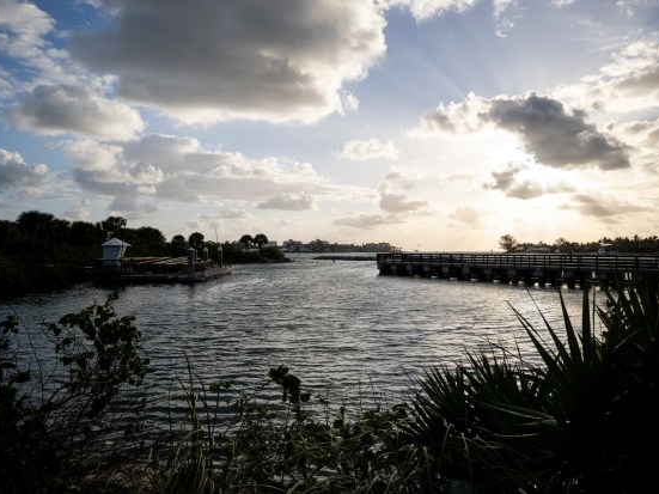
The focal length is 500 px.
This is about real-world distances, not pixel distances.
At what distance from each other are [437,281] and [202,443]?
56433 mm

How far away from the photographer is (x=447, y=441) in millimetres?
3880

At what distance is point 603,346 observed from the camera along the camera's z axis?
127 inches

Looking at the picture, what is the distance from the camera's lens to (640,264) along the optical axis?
1531 inches

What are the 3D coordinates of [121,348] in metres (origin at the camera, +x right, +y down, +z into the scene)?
(-2.58, 1.27, 6.32)

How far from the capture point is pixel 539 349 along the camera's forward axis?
10.1ft

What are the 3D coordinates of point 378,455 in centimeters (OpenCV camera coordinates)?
(43, 183, 443)

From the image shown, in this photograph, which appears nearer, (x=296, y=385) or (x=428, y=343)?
(x=296, y=385)

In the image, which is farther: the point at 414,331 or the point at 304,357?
the point at 414,331

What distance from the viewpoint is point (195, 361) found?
52.5 ft

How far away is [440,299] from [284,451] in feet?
108

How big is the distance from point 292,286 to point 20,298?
26176 millimetres

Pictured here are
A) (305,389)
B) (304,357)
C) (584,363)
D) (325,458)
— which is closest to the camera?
(584,363)

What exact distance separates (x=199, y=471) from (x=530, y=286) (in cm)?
5417

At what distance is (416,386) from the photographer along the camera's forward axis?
1248cm

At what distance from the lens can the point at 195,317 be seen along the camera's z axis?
89.3 feet

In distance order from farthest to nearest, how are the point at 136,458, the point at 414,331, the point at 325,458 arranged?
the point at 414,331
the point at 136,458
the point at 325,458

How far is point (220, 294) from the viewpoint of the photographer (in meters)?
42.3

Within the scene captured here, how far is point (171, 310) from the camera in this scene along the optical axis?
99.5 ft

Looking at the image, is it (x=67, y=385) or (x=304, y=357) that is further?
(x=304, y=357)

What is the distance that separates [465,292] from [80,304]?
29.7m

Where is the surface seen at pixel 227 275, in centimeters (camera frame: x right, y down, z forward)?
(-1523, 433, 7597)

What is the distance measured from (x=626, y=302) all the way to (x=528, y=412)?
37.9 inches
